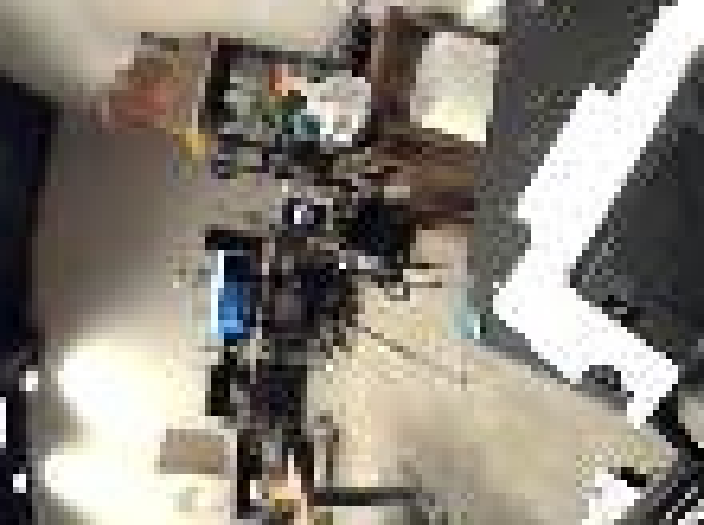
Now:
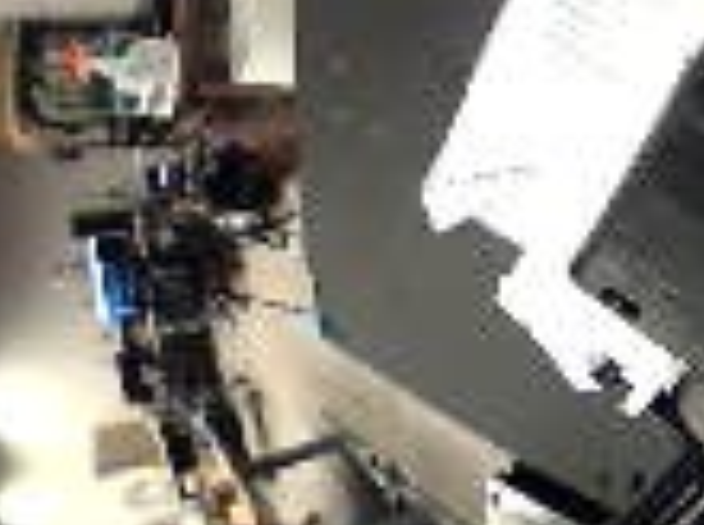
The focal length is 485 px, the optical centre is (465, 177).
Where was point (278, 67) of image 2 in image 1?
[464, 117]
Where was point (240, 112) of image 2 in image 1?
[416, 153]
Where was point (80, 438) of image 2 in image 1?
[150, 431]
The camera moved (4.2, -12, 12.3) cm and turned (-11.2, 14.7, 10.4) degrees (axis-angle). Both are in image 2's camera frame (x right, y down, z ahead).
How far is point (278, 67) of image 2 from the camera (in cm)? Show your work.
In image 1: (464, 117)
Lens distortion: too large to triangulate
Estimated depth ≈ 112.5 cm
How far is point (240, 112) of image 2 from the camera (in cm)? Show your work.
In image 1: (416, 153)
Lens distortion: too large to triangulate
Estimated depth ≈ 136.2 cm
